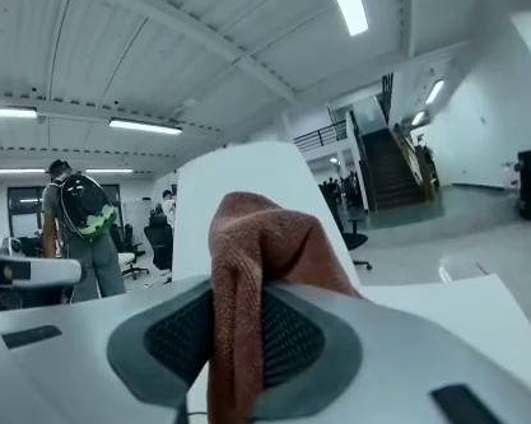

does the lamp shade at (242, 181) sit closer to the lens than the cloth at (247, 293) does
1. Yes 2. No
2
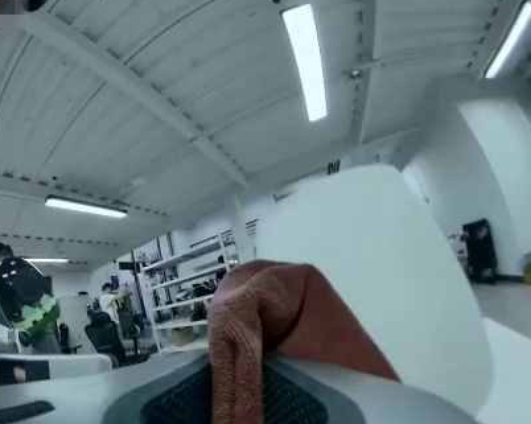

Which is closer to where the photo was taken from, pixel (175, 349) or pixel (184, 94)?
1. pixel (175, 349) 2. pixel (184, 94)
2
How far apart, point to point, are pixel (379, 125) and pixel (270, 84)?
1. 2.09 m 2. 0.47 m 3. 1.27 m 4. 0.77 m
1
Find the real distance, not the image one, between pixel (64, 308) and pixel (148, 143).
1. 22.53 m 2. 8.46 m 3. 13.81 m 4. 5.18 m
4
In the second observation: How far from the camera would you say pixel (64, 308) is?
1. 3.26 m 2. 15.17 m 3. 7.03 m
1
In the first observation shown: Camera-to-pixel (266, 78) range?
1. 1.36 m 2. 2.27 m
2
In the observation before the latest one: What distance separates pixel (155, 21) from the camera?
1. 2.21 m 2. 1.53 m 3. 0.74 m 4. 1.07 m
4
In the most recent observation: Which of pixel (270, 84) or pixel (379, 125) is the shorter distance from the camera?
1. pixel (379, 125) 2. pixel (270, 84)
2
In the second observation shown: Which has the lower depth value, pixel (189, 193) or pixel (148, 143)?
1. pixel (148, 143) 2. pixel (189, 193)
1
